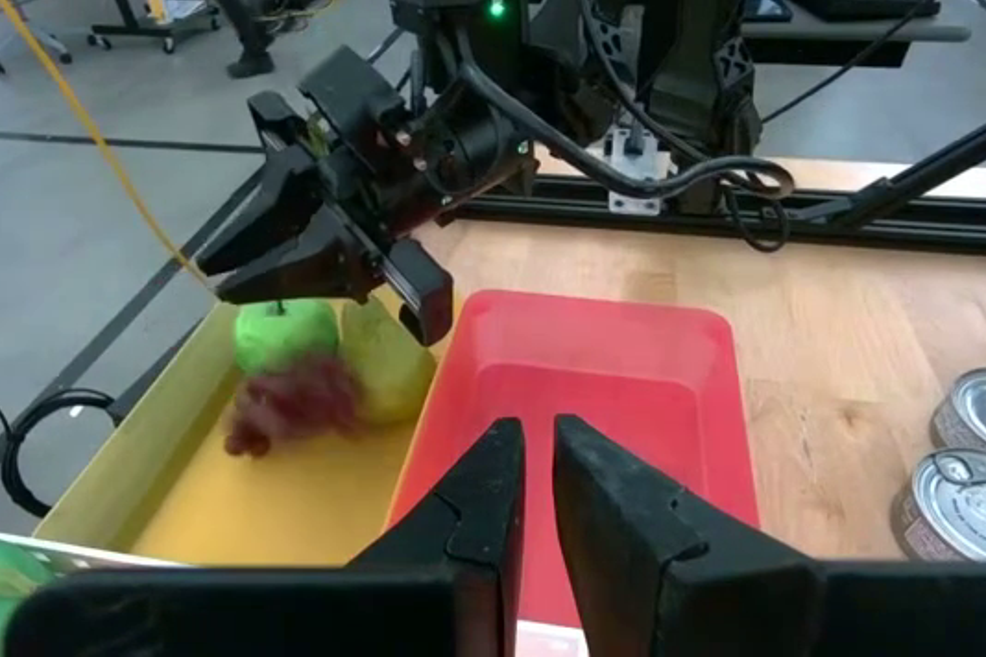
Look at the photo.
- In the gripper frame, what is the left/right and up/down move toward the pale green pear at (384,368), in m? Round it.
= left 0.07 / down 0.11
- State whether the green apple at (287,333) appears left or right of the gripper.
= left
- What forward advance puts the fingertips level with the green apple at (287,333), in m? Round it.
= 0.30
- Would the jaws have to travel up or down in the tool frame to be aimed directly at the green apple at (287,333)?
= down
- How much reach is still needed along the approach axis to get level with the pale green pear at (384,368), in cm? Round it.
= 27
